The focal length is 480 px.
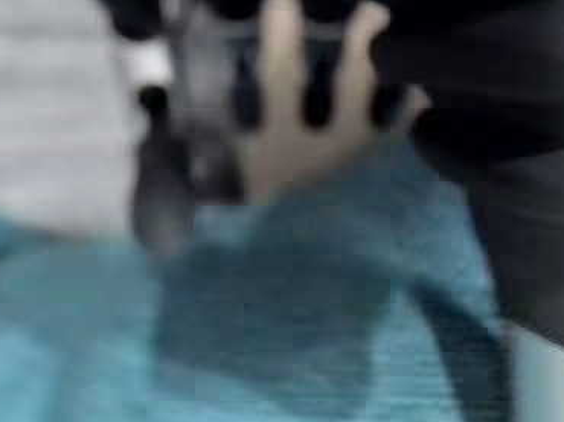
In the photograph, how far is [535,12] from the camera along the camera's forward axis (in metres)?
0.055

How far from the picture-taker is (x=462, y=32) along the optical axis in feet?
0.202

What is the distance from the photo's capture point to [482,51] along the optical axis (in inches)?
2.43

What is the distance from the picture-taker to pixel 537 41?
56 millimetres

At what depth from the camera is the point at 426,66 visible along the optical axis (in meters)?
0.067

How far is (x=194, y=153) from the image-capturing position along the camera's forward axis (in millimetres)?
153

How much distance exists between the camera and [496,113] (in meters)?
0.069
